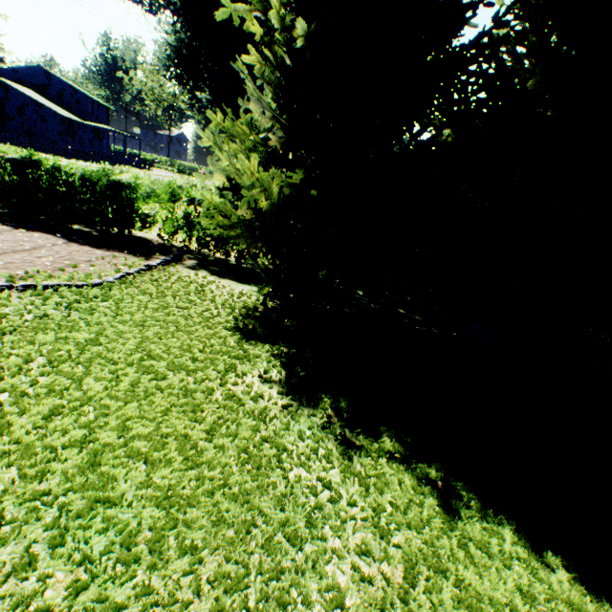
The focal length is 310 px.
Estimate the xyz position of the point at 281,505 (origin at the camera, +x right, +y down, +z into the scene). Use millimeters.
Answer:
(-205, 1679, 2576)

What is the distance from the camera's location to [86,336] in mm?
4176

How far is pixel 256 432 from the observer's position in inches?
128

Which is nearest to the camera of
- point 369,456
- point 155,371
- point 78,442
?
point 78,442

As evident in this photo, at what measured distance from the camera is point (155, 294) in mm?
6070

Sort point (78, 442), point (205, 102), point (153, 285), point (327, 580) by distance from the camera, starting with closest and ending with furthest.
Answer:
1. point (327, 580)
2. point (78, 442)
3. point (153, 285)
4. point (205, 102)

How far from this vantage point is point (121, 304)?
5258 mm

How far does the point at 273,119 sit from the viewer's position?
5465 mm

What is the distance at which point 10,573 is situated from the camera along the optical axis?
1.85 m

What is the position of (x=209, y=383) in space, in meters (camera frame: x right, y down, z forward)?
(-1.23, 1.00, 3.91)

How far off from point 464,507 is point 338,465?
1.27 metres

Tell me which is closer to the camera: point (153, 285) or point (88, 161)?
point (153, 285)

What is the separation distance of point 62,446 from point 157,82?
8480 cm

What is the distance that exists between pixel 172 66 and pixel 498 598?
32.3 m

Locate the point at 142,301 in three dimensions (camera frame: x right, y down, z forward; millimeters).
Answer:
(-2958, -78, 5520)

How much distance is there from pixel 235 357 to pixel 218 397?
96 centimetres

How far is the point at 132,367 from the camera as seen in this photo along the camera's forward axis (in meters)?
3.82

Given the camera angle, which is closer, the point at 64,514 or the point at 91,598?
the point at 91,598

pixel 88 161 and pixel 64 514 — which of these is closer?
pixel 64 514

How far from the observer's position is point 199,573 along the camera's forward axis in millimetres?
2049

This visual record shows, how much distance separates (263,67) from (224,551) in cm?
658

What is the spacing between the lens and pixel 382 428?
374 centimetres

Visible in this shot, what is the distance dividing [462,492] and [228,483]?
235 centimetres
